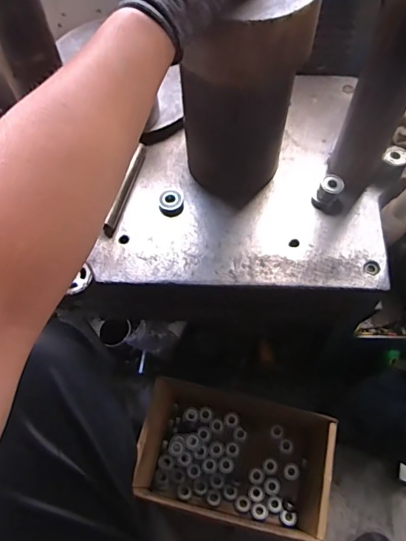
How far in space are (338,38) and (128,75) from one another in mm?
631

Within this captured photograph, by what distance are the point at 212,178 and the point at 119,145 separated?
0.299 meters

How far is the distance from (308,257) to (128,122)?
0.319 m

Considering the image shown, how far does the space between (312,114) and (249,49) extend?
0.947 ft

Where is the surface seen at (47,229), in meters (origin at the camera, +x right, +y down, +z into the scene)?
(-0.089, -0.023, 0.253)

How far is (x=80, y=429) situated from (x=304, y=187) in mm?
419

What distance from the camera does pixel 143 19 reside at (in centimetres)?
32.0

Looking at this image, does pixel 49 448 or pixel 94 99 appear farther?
pixel 49 448

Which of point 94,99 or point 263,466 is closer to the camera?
point 94,99

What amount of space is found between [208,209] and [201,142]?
0.087m

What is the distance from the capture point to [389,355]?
69.5cm

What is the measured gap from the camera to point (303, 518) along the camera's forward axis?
73.2 centimetres

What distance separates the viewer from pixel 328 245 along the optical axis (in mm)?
566

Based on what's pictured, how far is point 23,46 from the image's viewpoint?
0.444m

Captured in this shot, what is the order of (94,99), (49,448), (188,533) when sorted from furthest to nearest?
(188,533), (49,448), (94,99)

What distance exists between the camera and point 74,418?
0.452 metres

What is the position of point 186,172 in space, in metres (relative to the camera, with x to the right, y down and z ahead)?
(-0.023, -0.138, 0.620)

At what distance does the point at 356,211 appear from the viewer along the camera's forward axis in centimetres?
58.7

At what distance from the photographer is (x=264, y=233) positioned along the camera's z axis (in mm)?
571

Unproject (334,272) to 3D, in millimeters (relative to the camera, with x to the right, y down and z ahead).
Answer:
(167, 3, 543)

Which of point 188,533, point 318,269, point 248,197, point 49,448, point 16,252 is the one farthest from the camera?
point 188,533

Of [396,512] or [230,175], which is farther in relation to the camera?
[396,512]

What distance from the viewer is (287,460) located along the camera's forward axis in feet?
2.595
